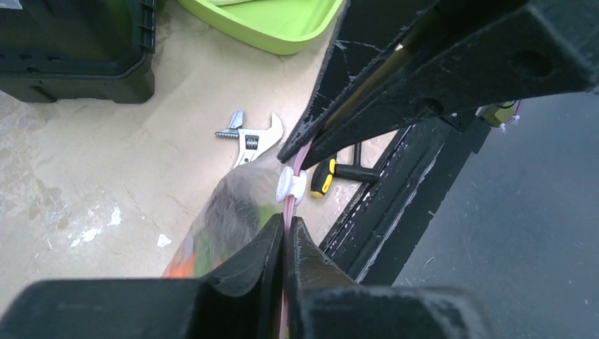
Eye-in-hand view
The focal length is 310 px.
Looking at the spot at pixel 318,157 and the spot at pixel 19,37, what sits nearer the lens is the spot at pixel 318,157.
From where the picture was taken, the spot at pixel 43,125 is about 16.2 in away.
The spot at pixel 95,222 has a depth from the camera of 15.7 in.
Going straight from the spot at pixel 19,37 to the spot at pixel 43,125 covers 6.4 in.
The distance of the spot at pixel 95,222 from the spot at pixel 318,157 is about 15.4 in.
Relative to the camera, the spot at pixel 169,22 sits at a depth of 18.9 in.
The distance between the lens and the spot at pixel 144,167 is 16.8 in.
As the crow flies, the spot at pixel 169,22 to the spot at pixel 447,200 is 21.2 in.
